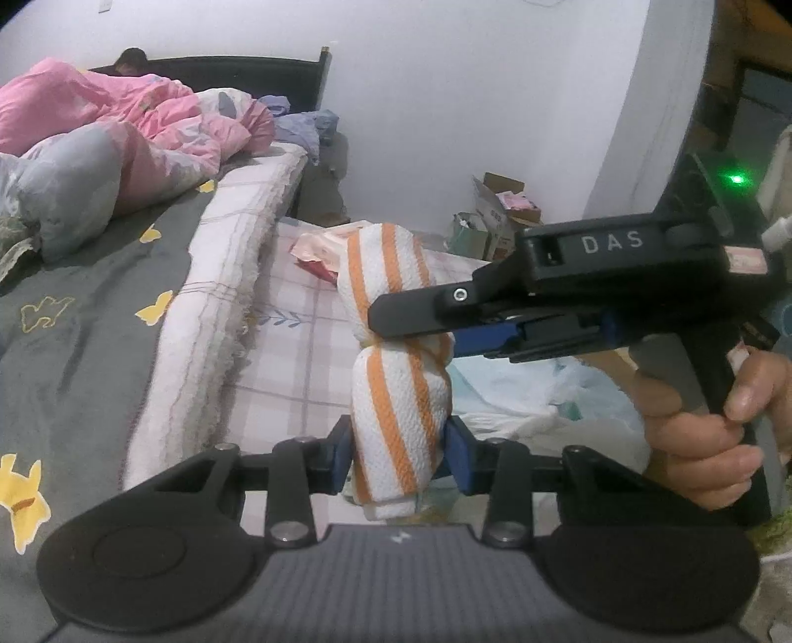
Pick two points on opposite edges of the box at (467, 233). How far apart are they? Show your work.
Physical span ≈ 21.0 cm
Edge pixels: (450, 230), (489, 239)
Span in pixels = √((489 − 450)² + (239 − 230)²) = 40 px
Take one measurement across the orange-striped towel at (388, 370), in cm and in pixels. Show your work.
Physical span ≈ 3.8 cm
Edge pixels: (352, 374), (445, 366)
Span in pixels = √((445 − 352)² + (374 − 366)²) = 93 px
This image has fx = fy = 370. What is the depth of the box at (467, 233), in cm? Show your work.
Depth = focal length × physical span ÷ span in pixels = 370 × 21.0 ÷ 40 = 194.2 cm
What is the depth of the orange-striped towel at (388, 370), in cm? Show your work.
Depth = focal length × physical span ÷ span in pixels = 370 × 3.8 ÷ 93 = 15.1 cm
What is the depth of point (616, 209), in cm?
152.6
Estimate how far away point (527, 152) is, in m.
1.87
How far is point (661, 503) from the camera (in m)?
0.06
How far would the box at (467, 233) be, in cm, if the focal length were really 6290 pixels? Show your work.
Depth = focal length × physical span ÷ span in pixels = 6290 × 21.0 ÷ 40 = 3302.2 cm
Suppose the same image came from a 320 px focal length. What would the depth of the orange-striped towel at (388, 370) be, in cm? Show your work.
Depth = focal length × physical span ÷ span in pixels = 320 × 3.8 ÷ 93 = 13.1 cm
